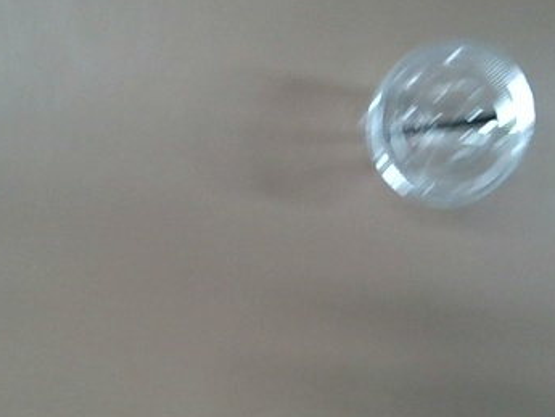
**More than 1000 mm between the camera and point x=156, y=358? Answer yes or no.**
no

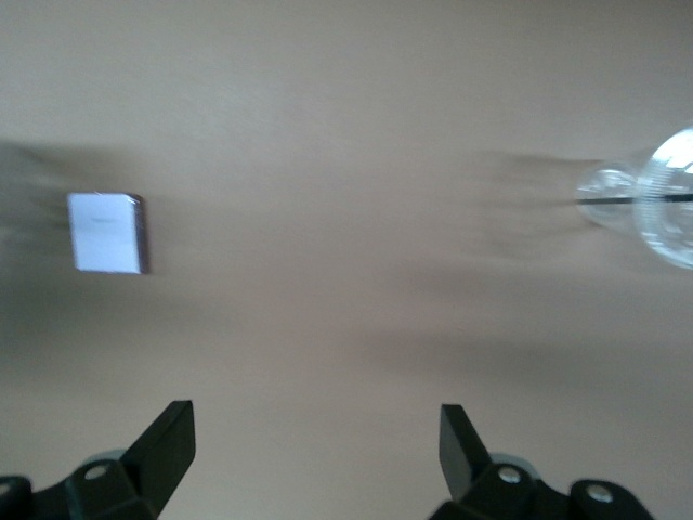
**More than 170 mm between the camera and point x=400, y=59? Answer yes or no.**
yes

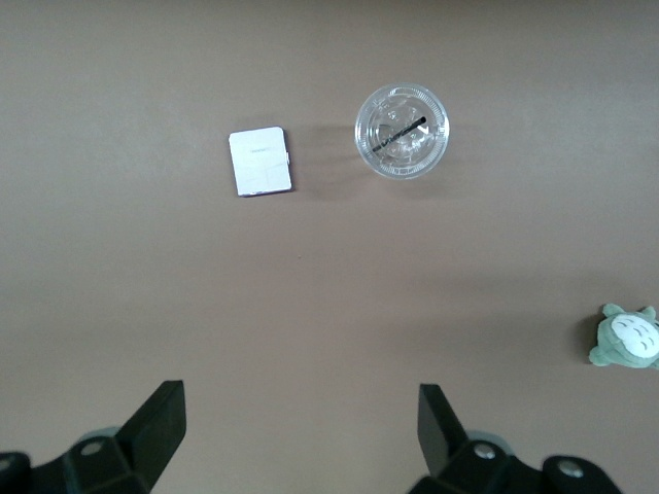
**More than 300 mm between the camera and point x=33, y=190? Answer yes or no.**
yes

